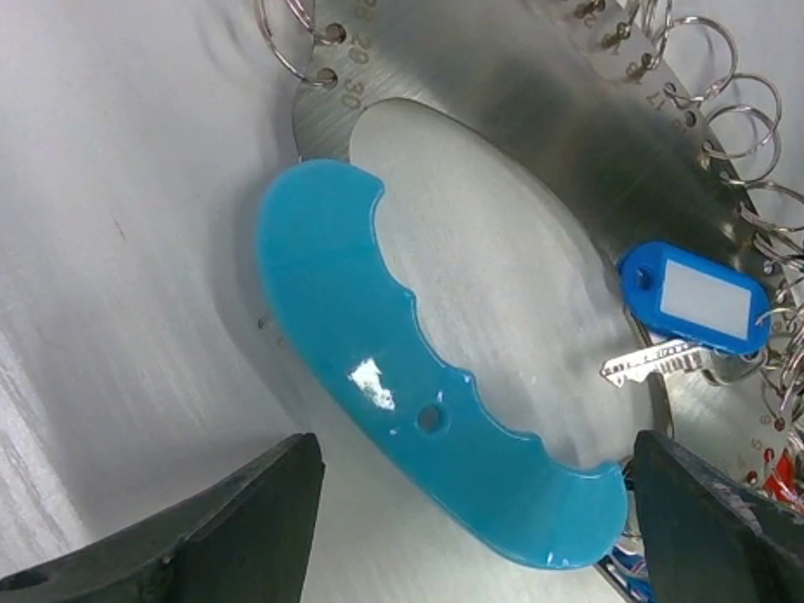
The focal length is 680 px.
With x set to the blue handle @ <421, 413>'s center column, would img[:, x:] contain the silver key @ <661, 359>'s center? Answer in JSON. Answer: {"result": "yes"}
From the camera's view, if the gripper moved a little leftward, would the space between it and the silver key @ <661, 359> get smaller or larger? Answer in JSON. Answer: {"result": "larger"}
